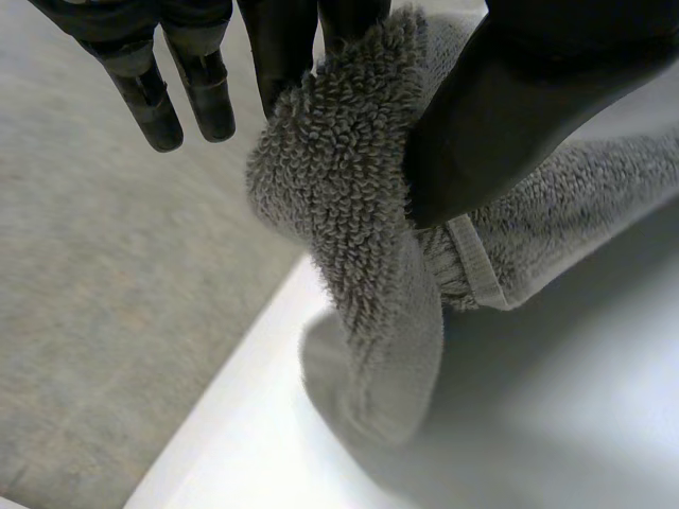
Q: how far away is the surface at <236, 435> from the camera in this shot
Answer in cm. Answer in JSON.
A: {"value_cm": 46.3}
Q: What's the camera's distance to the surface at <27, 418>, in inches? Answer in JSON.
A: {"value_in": 21.0}
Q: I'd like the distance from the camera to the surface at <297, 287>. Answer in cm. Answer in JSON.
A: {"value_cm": 63.5}
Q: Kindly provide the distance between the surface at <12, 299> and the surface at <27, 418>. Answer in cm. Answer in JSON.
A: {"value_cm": 15.5}
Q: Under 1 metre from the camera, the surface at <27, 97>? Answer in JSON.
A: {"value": true}
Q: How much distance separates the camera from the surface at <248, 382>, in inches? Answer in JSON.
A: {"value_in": 21.2}
